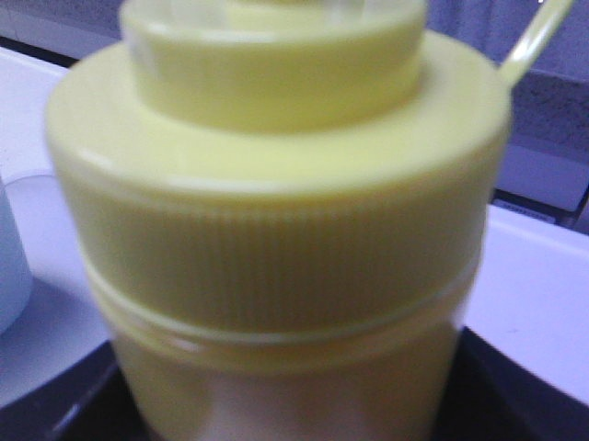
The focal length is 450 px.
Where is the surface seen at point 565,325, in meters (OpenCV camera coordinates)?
(0.140, 0.059, 0.234)

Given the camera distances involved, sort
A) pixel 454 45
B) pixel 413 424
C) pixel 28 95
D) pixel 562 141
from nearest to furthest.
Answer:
pixel 413 424, pixel 454 45, pixel 562 141, pixel 28 95

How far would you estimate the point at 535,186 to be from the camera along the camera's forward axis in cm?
30.1

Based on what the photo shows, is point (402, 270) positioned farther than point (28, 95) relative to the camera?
No

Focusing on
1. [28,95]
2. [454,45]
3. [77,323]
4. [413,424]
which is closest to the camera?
[413,424]

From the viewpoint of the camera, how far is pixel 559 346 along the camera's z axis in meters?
0.224

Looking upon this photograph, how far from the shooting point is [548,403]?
4.7 cm

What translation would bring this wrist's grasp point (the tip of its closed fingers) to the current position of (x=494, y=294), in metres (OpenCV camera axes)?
(0.108, 0.014, 0.133)

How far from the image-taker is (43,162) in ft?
1.143

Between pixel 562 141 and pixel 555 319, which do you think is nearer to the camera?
pixel 555 319

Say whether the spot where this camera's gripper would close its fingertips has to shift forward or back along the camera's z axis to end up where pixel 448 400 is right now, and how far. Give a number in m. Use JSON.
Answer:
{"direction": "back", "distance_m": 0.049}

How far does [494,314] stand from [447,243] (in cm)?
20.5

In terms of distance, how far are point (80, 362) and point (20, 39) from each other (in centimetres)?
57.8

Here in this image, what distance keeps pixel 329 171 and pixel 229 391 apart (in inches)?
1.08

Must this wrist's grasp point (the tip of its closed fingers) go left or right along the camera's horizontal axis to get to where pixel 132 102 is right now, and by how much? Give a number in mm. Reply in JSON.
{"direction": "left", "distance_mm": 23}

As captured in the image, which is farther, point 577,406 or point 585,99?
point 585,99

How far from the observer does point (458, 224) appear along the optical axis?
6.4cm

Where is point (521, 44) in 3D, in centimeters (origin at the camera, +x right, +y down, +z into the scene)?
(5.1, -3.6, 10.1)

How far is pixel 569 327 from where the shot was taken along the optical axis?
233mm

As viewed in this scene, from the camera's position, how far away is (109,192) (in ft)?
0.133

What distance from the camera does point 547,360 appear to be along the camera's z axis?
218 mm

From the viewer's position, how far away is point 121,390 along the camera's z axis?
0.200ft

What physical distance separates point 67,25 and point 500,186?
0.427 m

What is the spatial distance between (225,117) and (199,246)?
0.016 meters

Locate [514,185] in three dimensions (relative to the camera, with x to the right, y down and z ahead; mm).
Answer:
(151, -17, 308)

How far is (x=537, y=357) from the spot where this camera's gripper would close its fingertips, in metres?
0.159

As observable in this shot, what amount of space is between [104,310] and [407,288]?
0.112ft
